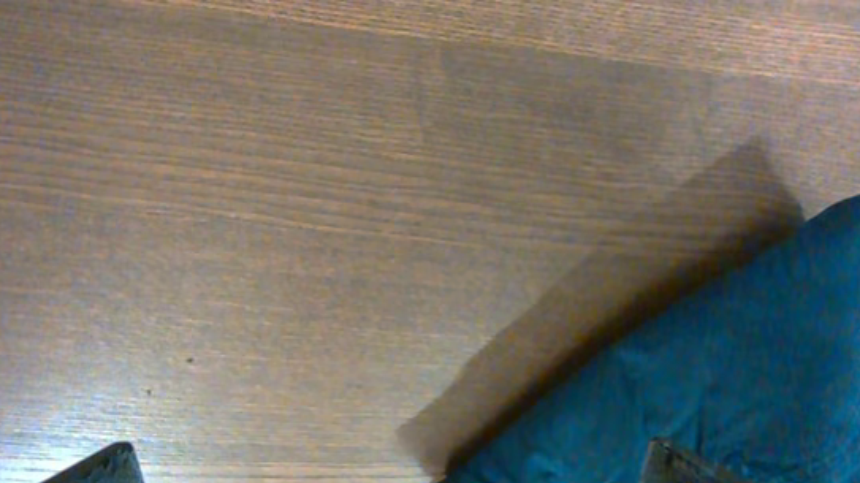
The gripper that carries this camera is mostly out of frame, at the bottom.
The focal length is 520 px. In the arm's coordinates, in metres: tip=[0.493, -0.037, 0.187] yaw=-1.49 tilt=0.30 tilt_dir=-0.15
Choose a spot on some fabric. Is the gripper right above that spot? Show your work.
Fabric: at (754, 374)
Where the gripper would land: (370, 290)
Gap right in the picture ~ 0.193 m
Gap up in the picture ~ -0.034 m
Picture right, in the arm's axes = (cos(yaw), sin(yaw)) = (cos(-1.49), sin(-1.49)) = (0.081, -0.997)
Picture up, in the arm's axes = (-sin(yaw), cos(yaw)) = (0.997, 0.081)
Move = gap right * picture right + gap up * picture up = 0.193 * (0.081, -0.997) + (-0.034) * (0.997, 0.081) = (-0.018, -0.195) m
Goal = tip + move = (0.493, -0.037) + (-0.018, -0.195) = (0.475, -0.232) m
Length of the move = sqrt((-0.018)**2 + (-0.195)**2) = 0.196 m
Lined up (within 0.02 m)? 0.196 >= 0.02, so no
